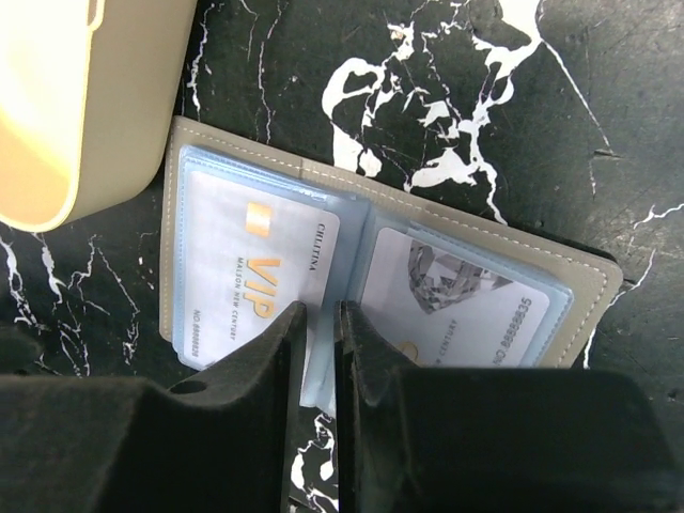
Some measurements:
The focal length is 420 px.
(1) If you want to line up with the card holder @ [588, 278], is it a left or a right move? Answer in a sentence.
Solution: Aligning the TCP with the card holder @ [588, 278] requires a shift to the right.
